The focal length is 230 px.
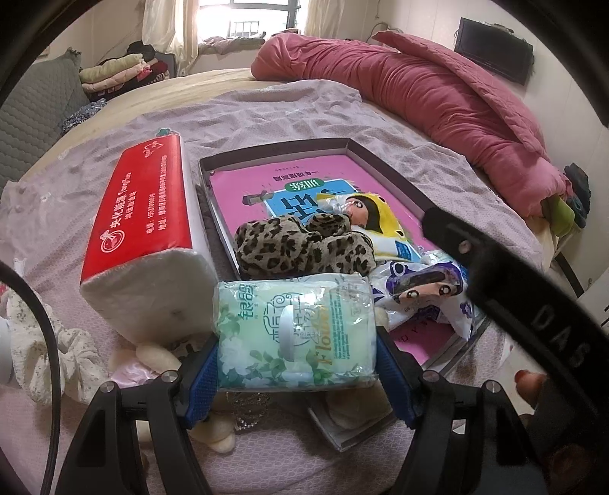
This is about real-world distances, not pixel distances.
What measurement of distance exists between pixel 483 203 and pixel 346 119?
344 millimetres

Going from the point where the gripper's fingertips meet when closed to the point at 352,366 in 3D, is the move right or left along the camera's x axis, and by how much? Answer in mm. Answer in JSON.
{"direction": "right", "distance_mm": 22}

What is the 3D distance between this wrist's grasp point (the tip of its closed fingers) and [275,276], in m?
0.03

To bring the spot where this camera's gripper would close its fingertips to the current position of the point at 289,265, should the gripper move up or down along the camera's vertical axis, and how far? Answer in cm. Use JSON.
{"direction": "up", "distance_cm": 3.5}

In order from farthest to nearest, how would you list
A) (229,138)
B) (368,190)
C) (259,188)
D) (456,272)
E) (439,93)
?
1. (439,93)
2. (229,138)
3. (368,190)
4. (259,188)
5. (456,272)

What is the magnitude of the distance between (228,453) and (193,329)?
88mm

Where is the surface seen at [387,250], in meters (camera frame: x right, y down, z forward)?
(0.071, -0.013, 0.183)

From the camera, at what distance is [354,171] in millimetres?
301

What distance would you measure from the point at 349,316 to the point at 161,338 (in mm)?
126

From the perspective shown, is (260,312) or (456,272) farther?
(456,272)

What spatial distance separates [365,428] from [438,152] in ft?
1.52

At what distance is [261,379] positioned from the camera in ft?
0.30

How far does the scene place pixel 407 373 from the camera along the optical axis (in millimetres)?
73

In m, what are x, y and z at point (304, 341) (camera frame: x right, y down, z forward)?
(0.001, 0.032, 0.095)

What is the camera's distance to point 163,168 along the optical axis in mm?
139

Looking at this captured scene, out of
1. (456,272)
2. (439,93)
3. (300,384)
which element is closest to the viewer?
(300,384)

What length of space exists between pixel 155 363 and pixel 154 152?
0.551 ft

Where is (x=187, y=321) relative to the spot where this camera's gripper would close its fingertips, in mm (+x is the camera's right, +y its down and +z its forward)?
(-74, 2, 6)

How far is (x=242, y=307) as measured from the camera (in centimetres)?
10.0

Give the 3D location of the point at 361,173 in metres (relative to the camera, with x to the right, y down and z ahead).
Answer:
(0.083, -0.130, 0.302)

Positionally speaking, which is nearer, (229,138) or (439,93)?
(229,138)

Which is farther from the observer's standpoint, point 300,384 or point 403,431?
point 403,431

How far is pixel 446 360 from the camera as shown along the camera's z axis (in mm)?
140

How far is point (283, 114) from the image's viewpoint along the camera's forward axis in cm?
43.3

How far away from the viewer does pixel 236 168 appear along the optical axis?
0.27 metres

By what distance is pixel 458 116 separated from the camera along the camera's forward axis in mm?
394

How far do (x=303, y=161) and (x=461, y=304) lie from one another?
0.26 m
